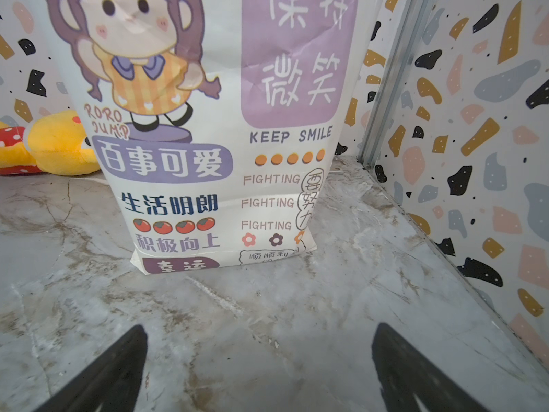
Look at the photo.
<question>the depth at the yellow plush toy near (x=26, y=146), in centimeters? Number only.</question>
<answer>28.0</answer>
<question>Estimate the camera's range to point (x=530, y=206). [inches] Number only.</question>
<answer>10.7</answer>
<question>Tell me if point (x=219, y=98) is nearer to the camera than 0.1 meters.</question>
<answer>no</answer>
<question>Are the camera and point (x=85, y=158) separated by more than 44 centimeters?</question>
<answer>no</answer>
